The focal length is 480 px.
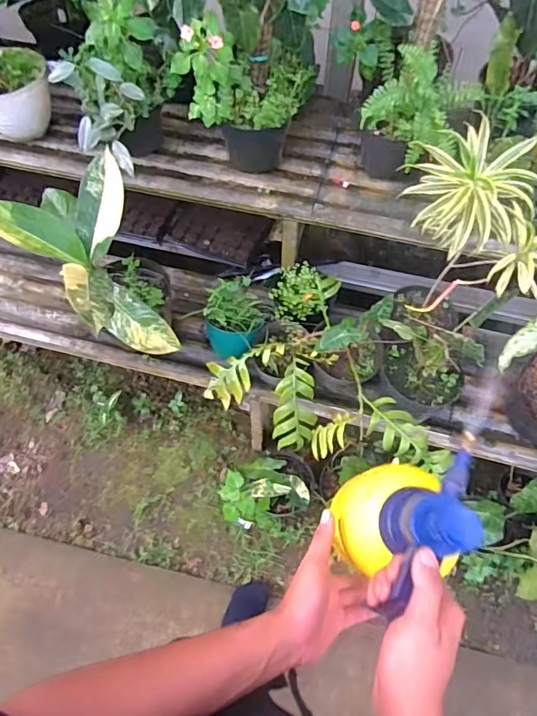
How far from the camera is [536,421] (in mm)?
1103

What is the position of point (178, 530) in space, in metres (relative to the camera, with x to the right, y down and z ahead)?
(-0.278, 0.535, 1.475)

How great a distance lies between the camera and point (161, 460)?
161.3 cm

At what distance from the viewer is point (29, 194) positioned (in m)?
1.617

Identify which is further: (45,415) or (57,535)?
(45,415)

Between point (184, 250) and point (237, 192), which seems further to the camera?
point (184, 250)

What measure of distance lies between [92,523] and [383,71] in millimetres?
1488

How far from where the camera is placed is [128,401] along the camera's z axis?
1657mm

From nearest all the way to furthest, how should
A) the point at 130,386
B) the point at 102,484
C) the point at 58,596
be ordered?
1. the point at 58,596
2. the point at 102,484
3. the point at 130,386

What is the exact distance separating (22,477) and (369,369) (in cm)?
121.5

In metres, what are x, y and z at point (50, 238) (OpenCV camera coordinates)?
(-0.495, -0.271, 1.080)

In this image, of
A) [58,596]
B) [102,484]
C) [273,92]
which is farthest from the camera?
[102,484]

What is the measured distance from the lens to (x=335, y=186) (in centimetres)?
118.9

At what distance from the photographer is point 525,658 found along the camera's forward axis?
1.304 meters

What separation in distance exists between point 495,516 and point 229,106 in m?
1.206

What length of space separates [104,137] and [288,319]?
609 mm

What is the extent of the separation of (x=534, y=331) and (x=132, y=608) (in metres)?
1.295

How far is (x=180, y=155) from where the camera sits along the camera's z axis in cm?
123.8

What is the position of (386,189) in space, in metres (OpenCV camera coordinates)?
(0.292, -0.416, 1.178)

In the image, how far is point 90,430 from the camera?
1.654m

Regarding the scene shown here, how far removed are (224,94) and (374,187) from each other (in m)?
0.416

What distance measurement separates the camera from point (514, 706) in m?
1.238

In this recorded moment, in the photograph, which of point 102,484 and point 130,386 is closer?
point 102,484
